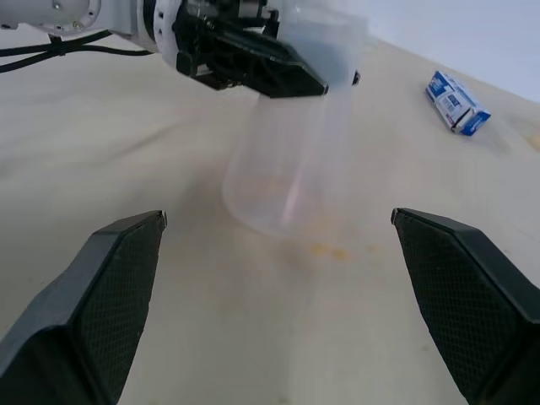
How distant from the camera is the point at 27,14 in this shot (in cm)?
19.9

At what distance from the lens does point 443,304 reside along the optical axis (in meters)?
0.076

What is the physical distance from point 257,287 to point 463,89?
444 millimetres

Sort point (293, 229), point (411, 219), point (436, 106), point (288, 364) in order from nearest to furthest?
1. point (411, 219)
2. point (288, 364)
3. point (293, 229)
4. point (436, 106)

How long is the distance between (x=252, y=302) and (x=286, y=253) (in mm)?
46

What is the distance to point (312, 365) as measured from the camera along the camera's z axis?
0.566 ft

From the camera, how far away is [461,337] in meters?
0.070

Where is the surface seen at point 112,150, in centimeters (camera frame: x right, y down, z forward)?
(-13.2, -4.5, 28.8)

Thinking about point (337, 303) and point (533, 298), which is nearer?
point (533, 298)

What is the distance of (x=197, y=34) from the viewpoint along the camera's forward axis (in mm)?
192

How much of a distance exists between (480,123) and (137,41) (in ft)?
1.351

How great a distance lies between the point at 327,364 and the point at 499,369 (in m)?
0.127

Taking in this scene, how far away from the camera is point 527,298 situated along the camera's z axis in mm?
58

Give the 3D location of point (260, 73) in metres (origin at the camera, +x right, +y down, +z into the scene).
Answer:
(-0.003, -0.070, 0.180)

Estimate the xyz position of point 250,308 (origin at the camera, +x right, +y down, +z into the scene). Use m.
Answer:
(-0.009, 0.061, 0.192)

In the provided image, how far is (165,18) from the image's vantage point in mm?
199

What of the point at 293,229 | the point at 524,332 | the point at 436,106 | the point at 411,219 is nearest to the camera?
the point at 524,332

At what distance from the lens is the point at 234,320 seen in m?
0.185

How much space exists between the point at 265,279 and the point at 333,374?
0.066 m

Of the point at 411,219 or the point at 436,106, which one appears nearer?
the point at 411,219

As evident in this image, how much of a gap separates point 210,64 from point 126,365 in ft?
0.578

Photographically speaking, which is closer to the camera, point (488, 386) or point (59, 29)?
point (488, 386)

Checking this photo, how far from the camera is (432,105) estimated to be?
49.8 cm
